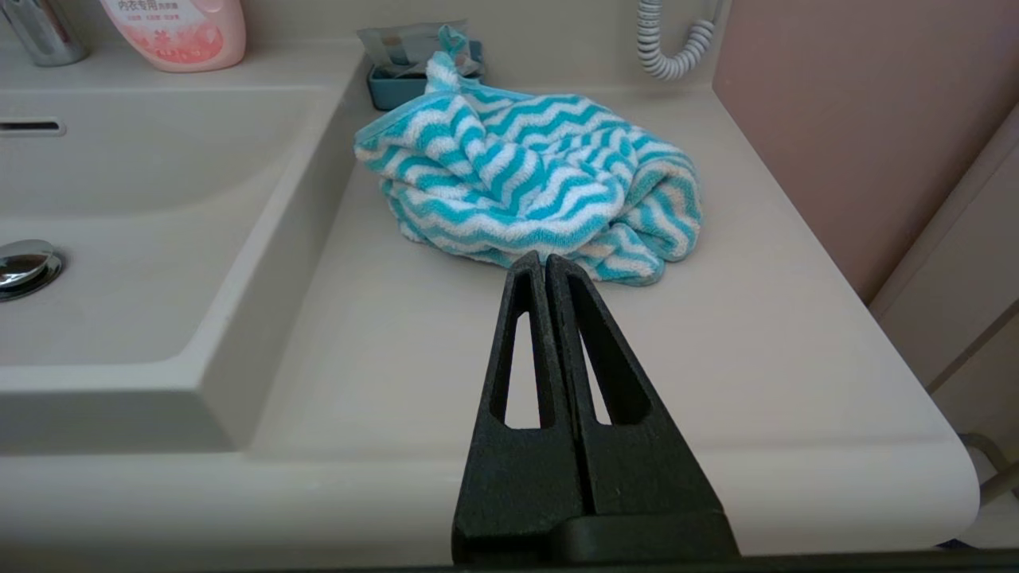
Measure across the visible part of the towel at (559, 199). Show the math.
Actual size ≈ 21.7 cm
Edge pixels: (387, 112), (679, 261)
Size in the image = √((679 - 387)² + (261 - 112)²) = 328 px
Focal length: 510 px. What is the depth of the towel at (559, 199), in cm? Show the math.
Depth = focal length · actual size / size in the image = 510 · 21.7 / 328 = 33.7 cm
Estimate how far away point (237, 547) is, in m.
0.272
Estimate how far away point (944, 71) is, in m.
0.541
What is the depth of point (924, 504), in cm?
25.4
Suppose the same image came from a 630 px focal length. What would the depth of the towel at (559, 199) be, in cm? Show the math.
Depth = focal length · actual size / size in the image = 630 · 21.7 / 328 = 41.7 cm
